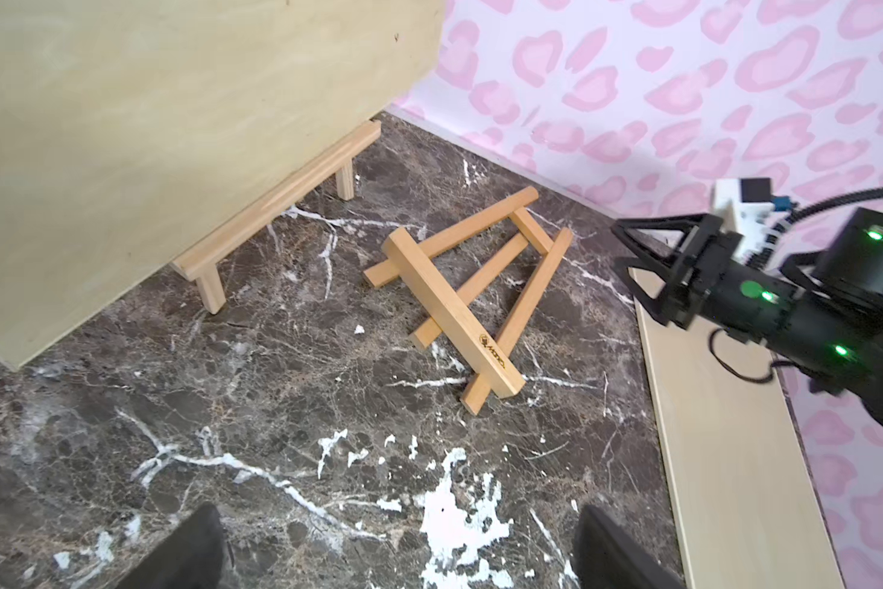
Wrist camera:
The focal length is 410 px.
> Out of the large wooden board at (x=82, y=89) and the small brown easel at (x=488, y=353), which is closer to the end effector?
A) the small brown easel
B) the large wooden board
B)
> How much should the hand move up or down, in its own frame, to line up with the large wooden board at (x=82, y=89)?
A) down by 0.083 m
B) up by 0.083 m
B)
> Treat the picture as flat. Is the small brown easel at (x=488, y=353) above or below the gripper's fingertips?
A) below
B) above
B)
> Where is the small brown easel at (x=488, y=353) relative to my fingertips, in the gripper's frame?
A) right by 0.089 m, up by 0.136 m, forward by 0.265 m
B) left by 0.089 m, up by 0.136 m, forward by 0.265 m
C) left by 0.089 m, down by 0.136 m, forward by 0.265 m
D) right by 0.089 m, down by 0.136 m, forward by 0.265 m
D)
